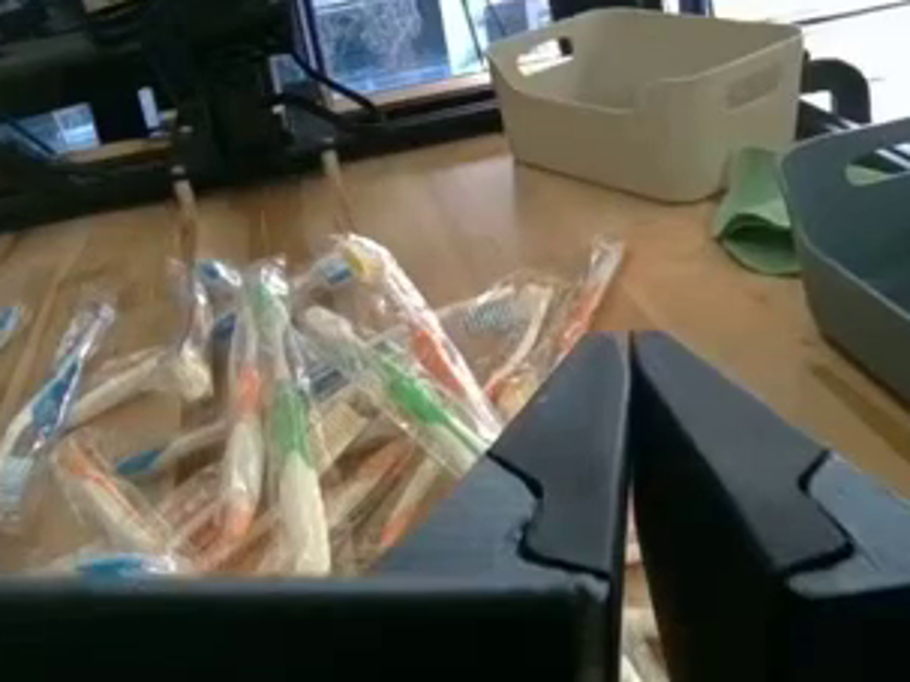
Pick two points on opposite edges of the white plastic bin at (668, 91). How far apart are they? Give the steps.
Physical size ≈ 20.0 cm
Edges: (496, 88), (794, 120)
Size in the image = √((794 - 496)² + (120 - 88)²) = 300 px
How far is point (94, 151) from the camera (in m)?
0.828
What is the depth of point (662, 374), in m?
0.091
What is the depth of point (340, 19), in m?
3.739
